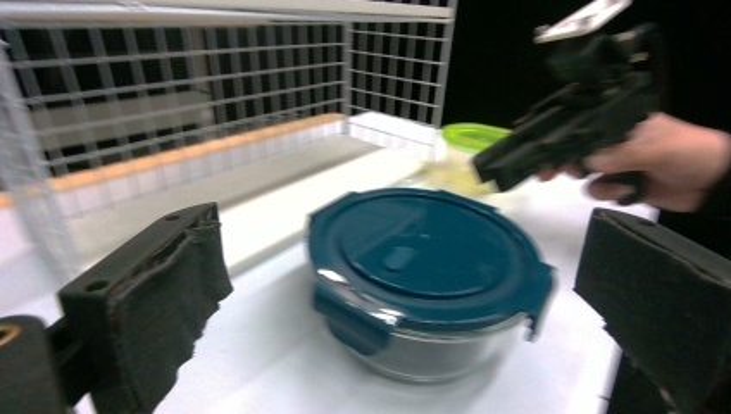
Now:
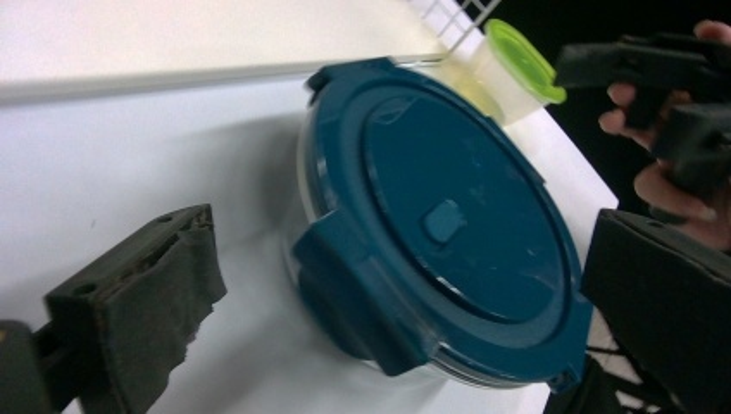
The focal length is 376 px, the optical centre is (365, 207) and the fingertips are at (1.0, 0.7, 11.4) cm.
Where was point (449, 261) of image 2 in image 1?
[406, 276]
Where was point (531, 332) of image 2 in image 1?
[491, 295]
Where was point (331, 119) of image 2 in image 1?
[316, 239]
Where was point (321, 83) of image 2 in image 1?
[311, 225]
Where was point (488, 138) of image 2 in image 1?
[440, 202]
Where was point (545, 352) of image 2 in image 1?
[506, 301]
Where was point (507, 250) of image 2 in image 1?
[464, 258]
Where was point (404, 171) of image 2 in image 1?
[370, 243]
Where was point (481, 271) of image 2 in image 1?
[436, 274]
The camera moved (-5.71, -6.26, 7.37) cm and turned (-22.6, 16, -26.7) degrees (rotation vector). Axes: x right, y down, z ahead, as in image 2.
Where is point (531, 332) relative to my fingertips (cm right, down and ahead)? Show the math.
In image 1: (491, 295)
Lens distortion: small
Without the rotation = (491, 295) rotated by (22.6, -16, 26.7) degrees = (366, 169)
Disparity in x = 366 − 531 = -165 px
Pixels from centre = 366 − 365 = 1 px
Depth = (focal length × move right − pixels from centre × move ahead) / disparity = (376 × (-5.71) − 1 × 7.37) / (-165) = (-2146.96 − 7.37) / (-165) = -2154.33 / (-165) = 13.1 cm
Right of the camera = (x − centre x) × depth / focal length = (531 − 365) × 13.1 / 376 = 5.8 cm
Down from the camera = (y − centre y) × depth / focal length = (332 − 207) × 13.1 / 376 = 4.4 cm
Offset = (right, down, depth) − fingertips = (5.8, 4.4, 13.1) − (1.0, 0.7, 11.4) = (4.8, 3.7, 1.7) cm
Between the fingers? no
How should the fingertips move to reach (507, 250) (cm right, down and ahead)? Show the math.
In image 1: (464, 258)
Lens distortion: small
Without the rotation = (464, 258) rotated by (22.6, -16, 26.7) degrees = (361, 127)
Disparity in x = 361 − 507 = -146 px
Pixels from centre = 361 − 365 = -4 px
Depth = (focal length × move right − pixels from centre × move ahead) / disparity = (376 × (-5.71) − (-4) × 7.37) / (-146) = (-2146.96 − (-29.48)) / (-146) = -2117.48 / (-146) = 14.5 cm
Right of the camera = (x − centre x) × depth / focal length = (507 − 365) × 14.5 / 376 = 5.5 cm
Down from the camera = (y − centre y) × depth / focal length = (250 − 207) × 14.5 / 376 = 1.7 cm
Offset = (right, down, depth) − fingertips = (5.5, 1.7, 14.5) − (1.0, 0.7, 11.4) = (4.5, 1.0, 3.1) cm
Between the fingers? no
